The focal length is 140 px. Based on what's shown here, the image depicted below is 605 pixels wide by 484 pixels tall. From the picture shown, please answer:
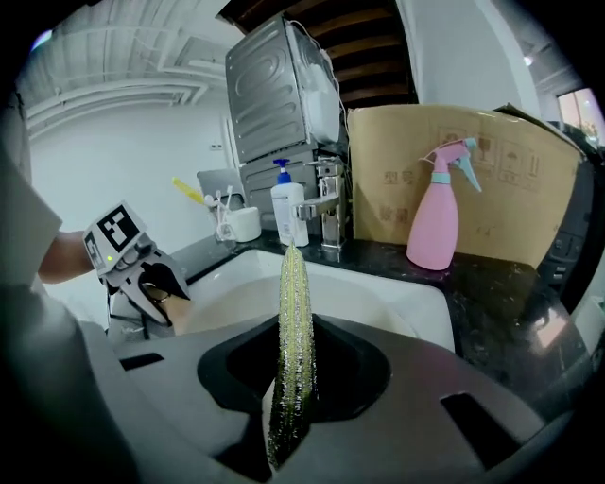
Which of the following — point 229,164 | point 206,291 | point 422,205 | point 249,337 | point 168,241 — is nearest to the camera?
point 249,337

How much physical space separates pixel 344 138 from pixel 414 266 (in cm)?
84.5

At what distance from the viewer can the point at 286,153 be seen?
1.936 feet

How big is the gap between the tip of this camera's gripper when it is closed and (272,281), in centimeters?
18.1

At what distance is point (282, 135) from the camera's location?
560 millimetres

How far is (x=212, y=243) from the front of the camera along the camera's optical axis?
1.470ft

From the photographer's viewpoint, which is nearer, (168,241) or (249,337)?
(249,337)

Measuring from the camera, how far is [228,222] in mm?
383

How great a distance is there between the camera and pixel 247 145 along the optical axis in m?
0.674

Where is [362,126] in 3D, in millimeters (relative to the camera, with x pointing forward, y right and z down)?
(212, 117, -216)

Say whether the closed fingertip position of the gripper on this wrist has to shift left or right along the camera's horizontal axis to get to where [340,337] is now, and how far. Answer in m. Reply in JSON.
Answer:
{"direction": "right", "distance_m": 0.029}

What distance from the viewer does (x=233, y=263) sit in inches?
13.72

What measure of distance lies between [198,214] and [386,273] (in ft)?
7.371

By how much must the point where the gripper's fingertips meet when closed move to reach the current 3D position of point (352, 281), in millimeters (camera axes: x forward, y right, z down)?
(144, 103, 21)

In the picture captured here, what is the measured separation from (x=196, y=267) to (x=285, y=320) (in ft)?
1.109

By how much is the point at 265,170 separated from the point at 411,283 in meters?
0.753

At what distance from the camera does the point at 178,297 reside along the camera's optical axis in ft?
0.646

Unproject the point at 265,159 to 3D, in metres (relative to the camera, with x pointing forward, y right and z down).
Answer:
(0.659, -0.178, -0.419)

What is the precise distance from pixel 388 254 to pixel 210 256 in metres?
0.427

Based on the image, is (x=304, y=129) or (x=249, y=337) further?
(x=304, y=129)

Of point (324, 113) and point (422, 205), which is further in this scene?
point (324, 113)

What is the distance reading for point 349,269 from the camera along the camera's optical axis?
0.816 ft

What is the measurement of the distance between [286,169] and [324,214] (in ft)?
1.475

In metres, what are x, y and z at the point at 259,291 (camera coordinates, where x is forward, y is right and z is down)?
(0.258, -0.077, 0.095)

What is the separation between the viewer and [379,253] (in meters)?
0.260

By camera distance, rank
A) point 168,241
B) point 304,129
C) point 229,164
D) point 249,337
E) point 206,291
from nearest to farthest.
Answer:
point 249,337, point 206,291, point 304,129, point 168,241, point 229,164

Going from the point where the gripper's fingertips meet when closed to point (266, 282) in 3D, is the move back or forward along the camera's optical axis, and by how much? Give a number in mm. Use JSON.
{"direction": "forward", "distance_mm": 171}
